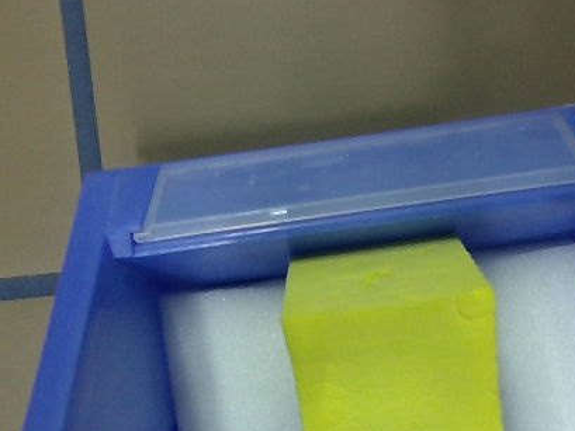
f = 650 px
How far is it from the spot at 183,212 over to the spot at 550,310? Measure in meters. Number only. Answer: 0.141
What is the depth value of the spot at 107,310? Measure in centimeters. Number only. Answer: 21.6
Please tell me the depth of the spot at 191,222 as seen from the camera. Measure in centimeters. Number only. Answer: 22.1
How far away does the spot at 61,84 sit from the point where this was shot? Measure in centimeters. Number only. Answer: 29.8
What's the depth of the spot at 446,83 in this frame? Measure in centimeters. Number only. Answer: 28.0
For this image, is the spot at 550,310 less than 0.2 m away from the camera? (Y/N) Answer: N
